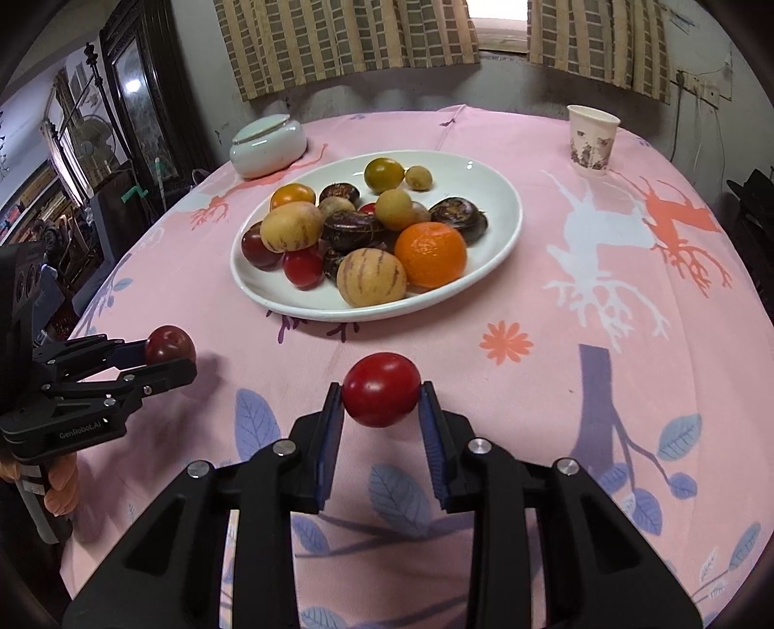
Q1. If the gripper always grabs whichever remaining object is closest to the camera, would it grab the pale green lidded jar earlier than the paper cup?
A1. no

Q2. If a strip of tape covers one side edge of the picture far enough to hide the pale green lidded jar but not the paper cup, which edge is it on: right or left?
A2. left

Q3. Working up from the photo's lower edge, would the dark red plum be met sooner than the pale green lidded jar?
A3. yes

Q4. If a push sent the red tomato at (382,387) sliding away from the paper cup, which direction would it head from the camera's viewpoint, right or left?
A4. left

Q5. If I crop a thin strip at a time from the left side, which of the dark red plum or the red tomato at (382,387) stays in the picture longer?
A5. the red tomato

Q6. Would a gripper entering from the left border of the photo reach the pale green lidded jar sooner than one entering from the right border?
A6. yes

